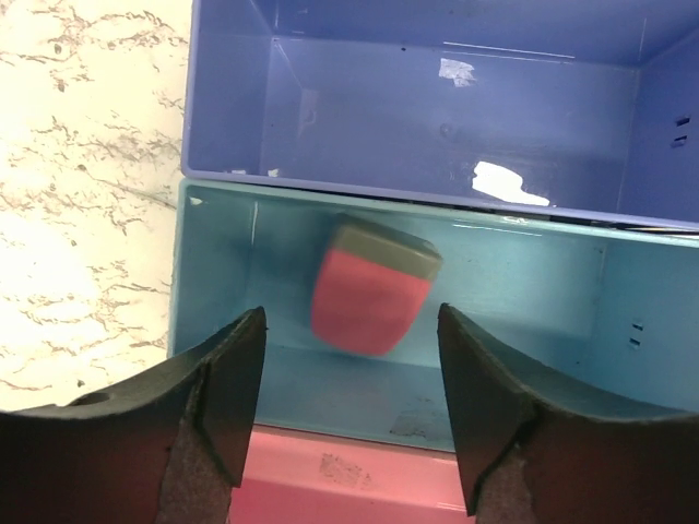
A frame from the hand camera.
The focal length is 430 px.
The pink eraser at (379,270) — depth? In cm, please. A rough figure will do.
17 cm

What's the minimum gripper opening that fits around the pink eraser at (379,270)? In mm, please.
43 mm

